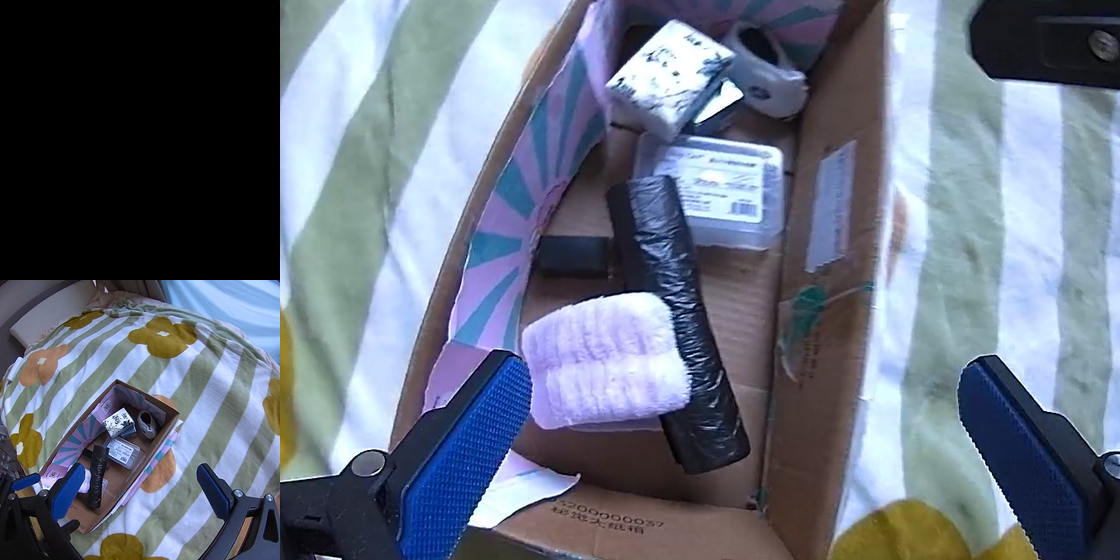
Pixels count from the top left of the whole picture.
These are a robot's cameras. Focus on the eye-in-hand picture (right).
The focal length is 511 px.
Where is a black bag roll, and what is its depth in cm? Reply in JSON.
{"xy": [681, 319], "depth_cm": 25.4}
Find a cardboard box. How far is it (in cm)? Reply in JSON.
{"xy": [834, 236], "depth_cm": 26.5}
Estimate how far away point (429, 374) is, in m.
0.170
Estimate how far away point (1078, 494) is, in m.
0.056
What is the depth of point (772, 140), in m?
0.348
